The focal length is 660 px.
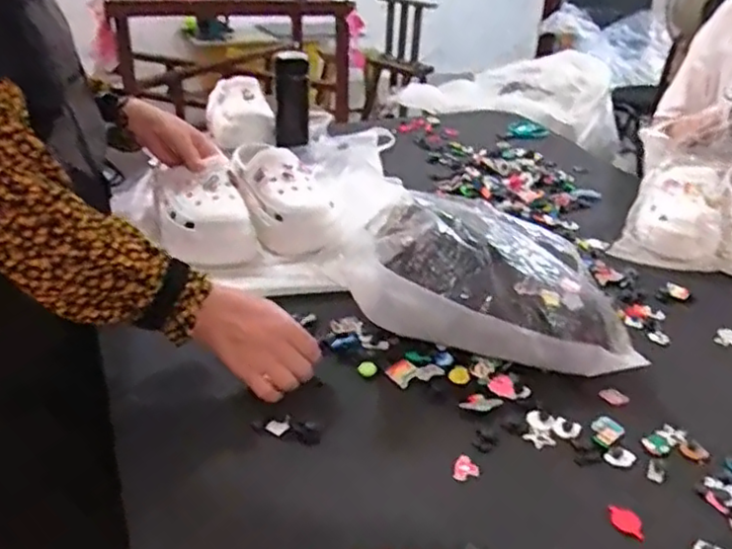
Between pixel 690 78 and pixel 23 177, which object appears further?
pixel 690 78

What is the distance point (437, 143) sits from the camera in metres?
1.349

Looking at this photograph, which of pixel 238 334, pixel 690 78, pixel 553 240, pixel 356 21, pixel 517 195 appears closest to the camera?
pixel 238 334

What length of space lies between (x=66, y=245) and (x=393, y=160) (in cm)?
79.4

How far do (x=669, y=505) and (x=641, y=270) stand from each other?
442 millimetres

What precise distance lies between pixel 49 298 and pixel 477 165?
82.6 cm

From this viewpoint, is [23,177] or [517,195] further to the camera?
[517,195]

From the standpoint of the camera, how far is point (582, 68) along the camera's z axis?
2141 mm

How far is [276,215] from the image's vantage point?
0.878m

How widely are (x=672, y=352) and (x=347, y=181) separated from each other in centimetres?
52.3

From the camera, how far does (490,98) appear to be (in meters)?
2.225

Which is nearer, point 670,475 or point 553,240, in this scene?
point 670,475

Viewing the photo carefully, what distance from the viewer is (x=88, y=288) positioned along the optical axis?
59.0 centimetres

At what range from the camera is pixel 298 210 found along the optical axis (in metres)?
0.892

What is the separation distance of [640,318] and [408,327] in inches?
12.27

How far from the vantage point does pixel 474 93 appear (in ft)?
7.328

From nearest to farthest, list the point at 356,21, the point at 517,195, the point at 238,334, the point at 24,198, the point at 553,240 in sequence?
the point at 24,198
the point at 238,334
the point at 553,240
the point at 517,195
the point at 356,21

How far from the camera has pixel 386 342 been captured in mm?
756

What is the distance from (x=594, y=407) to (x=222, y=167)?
22.92 inches

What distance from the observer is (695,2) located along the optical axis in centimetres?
230.5

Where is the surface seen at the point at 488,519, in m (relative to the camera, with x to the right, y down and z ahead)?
(0.101, 0.202, 0.540)

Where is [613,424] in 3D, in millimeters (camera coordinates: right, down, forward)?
(244, 147, 643)

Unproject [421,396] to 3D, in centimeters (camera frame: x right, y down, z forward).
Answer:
(5.7, 12.5, 67.4)
